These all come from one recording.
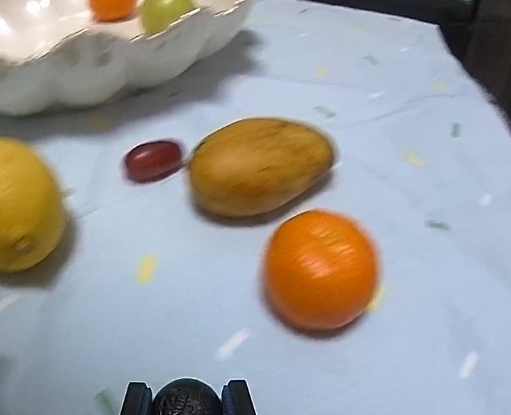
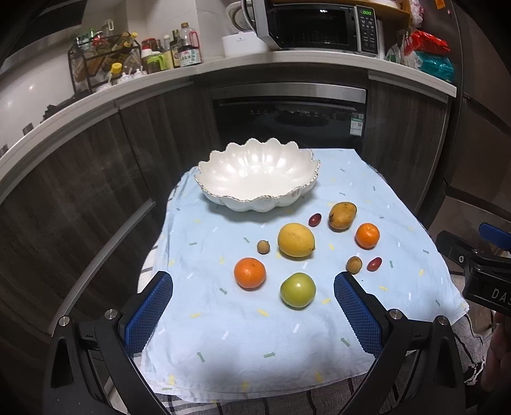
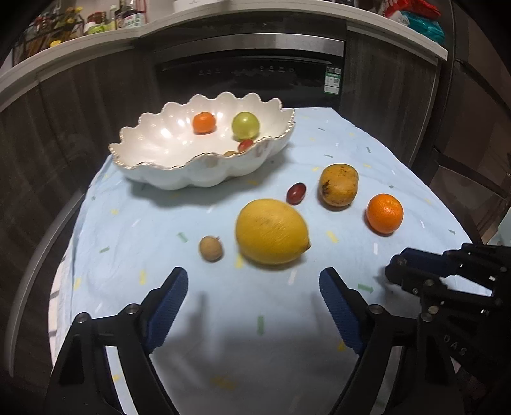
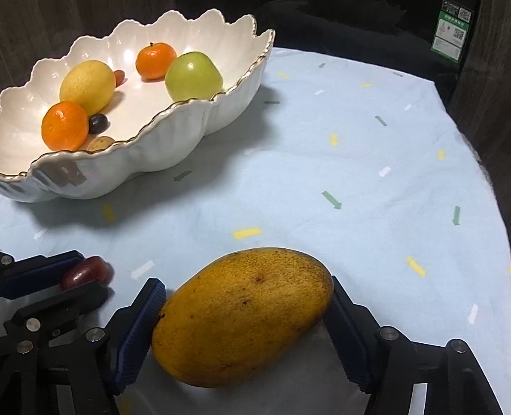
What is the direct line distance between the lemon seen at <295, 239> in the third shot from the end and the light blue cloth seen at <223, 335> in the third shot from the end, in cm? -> roughly 17.4 centimetres
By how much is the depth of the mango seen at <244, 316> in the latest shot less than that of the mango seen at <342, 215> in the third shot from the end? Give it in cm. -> 24.4 centimetres
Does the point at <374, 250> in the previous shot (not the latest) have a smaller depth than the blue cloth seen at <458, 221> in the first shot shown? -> yep
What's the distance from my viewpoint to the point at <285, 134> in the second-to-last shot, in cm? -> roughly 21.6 centimetres
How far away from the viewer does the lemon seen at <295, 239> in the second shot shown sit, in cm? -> roughly 28.9 centimetres
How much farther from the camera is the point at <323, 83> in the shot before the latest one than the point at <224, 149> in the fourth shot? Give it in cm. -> 24.4 centimetres
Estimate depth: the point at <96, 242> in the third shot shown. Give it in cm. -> roughly 18.3 centimetres
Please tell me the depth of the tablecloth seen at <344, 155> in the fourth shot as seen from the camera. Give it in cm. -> roughly 18.3 centimetres
